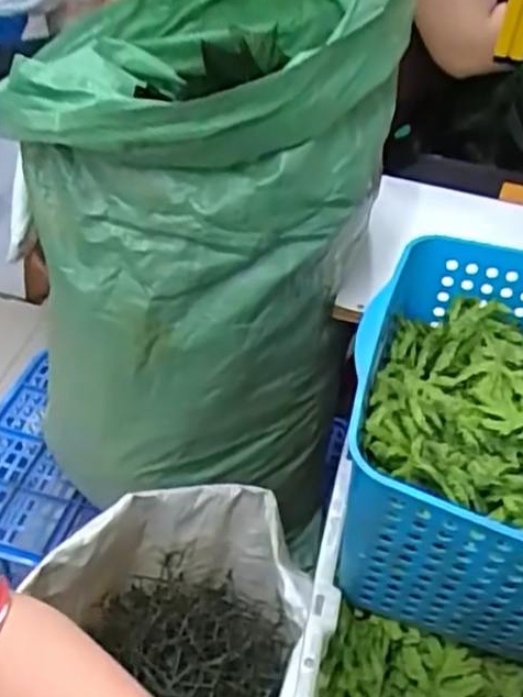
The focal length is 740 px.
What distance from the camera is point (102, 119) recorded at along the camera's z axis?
58.1cm

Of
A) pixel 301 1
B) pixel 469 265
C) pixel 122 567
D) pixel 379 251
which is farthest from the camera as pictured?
pixel 379 251

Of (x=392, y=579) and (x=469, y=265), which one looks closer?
(x=392, y=579)

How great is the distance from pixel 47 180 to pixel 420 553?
1.466ft

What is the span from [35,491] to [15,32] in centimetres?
140.3

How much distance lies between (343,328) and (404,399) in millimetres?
290

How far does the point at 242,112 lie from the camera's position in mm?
543

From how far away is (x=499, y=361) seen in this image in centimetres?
62.1

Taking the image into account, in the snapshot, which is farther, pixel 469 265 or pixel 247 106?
pixel 469 265

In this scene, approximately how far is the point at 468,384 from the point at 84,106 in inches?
15.29

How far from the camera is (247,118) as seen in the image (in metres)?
0.546

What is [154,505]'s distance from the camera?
2.684ft

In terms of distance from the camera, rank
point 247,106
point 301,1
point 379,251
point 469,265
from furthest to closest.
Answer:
point 379,251 → point 301,1 → point 469,265 → point 247,106

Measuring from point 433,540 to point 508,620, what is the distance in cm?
10.6

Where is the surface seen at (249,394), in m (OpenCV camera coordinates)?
(-0.012, 0.048, 0.775)

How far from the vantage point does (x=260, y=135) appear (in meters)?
0.580

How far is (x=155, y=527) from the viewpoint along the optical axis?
841 millimetres

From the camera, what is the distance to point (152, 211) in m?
0.651

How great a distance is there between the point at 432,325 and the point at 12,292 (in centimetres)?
142.4

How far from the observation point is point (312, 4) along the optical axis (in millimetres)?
779

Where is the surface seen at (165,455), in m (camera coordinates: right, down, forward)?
(-0.107, 0.119, 0.833)

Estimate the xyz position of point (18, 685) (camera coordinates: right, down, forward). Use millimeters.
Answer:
(-103, 143, 321)

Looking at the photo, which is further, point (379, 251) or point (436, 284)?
point (379, 251)
